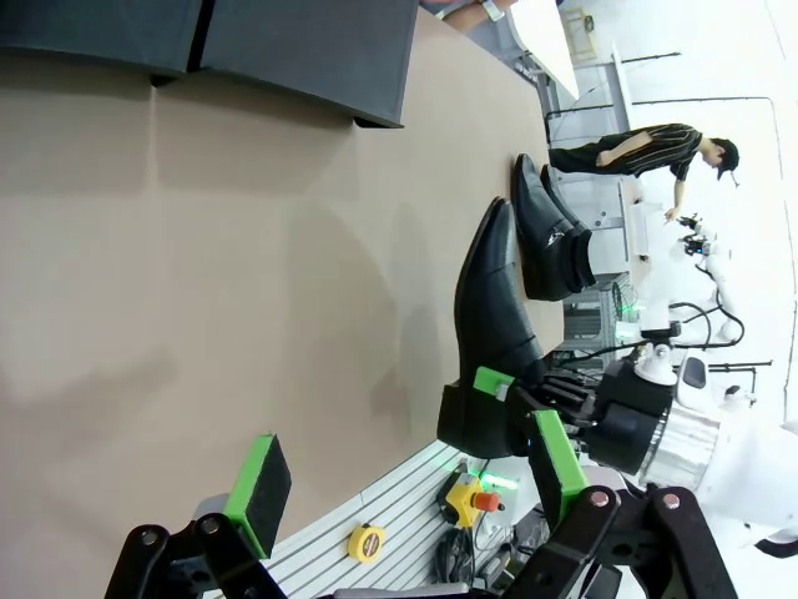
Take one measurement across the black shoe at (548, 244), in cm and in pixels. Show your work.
Real span ≈ 22.8 cm
Edges: (539, 177), (556, 300)
Span in pixels = √((556 - 539)² + (300 - 177)²) = 124 px
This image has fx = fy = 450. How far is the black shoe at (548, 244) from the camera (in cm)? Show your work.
Depth = focal length × real span / span in pixels = 450 × 22.8 / 124 = 82.7 cm
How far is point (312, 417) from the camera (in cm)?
39.2
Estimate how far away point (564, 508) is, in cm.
10.1
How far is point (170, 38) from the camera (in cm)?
20.9
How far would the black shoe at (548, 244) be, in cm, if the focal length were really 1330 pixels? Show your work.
Depth = focal length × real span / span in pixels = 1330 × 22.8 / 124 = 244.5 cm
